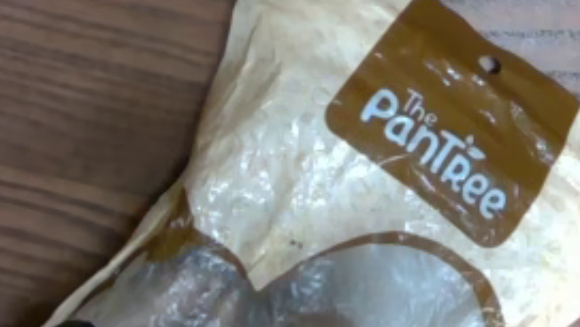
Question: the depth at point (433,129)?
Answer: 20.6 cm

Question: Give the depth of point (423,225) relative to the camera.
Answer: 20.8 cm

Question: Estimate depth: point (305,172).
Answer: 20.3 cm

